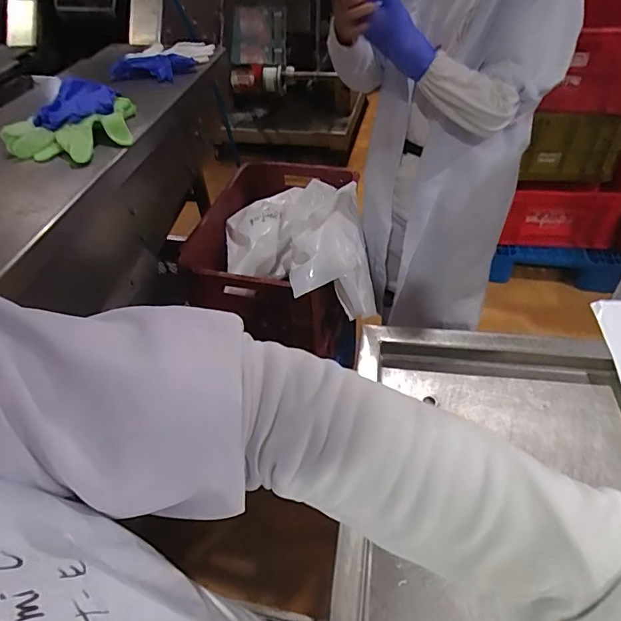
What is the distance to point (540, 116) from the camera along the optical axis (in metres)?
1.59

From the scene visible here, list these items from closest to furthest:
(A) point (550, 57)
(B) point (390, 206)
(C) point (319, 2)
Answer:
(A) point (550, 57), (B) point (390, 206), (C) point (319, 2)

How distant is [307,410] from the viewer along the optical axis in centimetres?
24.3

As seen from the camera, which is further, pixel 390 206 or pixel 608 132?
pixel 608 132

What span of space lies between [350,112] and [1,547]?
2752 millimetres

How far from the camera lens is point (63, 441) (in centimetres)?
20.8

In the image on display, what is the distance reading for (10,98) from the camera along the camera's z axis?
86.8cm

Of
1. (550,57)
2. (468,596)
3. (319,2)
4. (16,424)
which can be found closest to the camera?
(16,424)

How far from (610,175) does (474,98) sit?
1204mm

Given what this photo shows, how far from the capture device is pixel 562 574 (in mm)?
211

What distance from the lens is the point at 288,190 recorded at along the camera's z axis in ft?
4.27

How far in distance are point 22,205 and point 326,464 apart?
547 mm

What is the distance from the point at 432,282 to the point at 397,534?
3.163 ft

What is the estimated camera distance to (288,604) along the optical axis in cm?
119.8

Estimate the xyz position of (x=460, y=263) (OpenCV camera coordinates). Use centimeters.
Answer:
(36.4, -11.4, 111.6)

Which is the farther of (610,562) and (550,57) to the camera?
(550,57)

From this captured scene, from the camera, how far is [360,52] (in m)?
0.91

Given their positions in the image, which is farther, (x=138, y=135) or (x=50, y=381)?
(x=138, y=135)

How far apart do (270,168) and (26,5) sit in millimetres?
681

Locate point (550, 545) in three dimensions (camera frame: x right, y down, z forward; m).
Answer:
(0.113, 0.110, 0.215)

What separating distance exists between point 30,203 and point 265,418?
19.67 inches

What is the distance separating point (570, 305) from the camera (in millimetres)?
1875

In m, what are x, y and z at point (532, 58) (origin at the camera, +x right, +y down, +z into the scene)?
(0.387, -0.438, 0.799)
